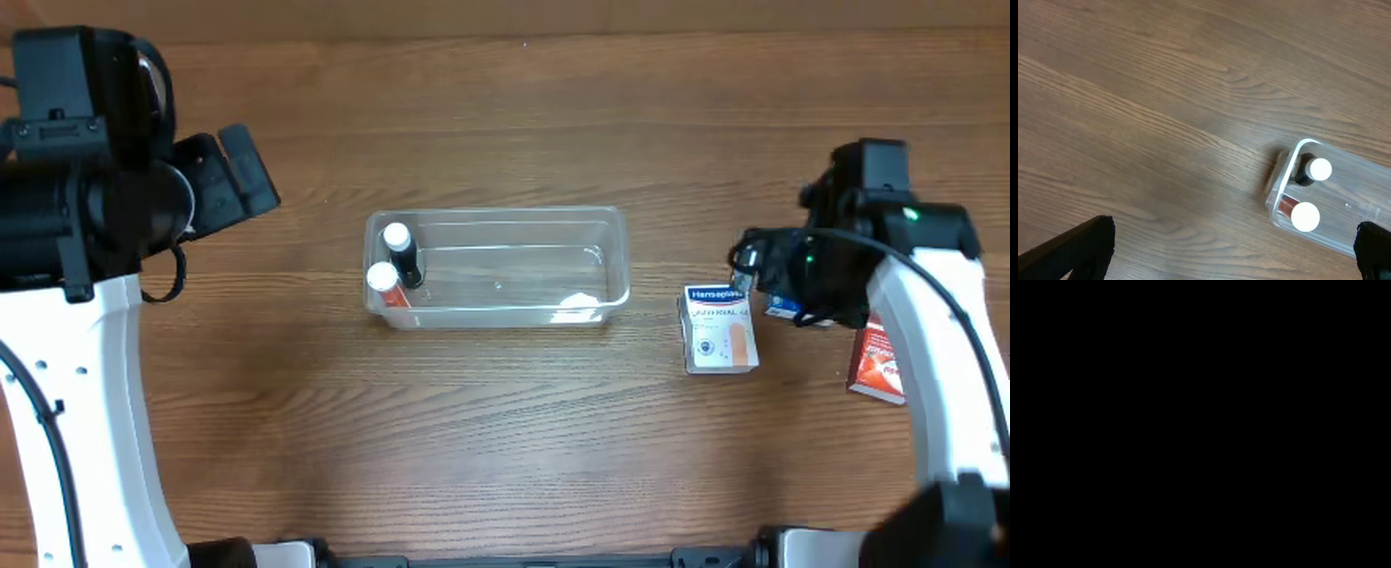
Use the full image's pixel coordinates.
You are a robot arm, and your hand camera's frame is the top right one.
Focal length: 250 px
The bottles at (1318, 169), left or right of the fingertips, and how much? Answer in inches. 4.4 inches to the right
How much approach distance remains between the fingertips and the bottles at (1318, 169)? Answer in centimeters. 21.2 centimeters
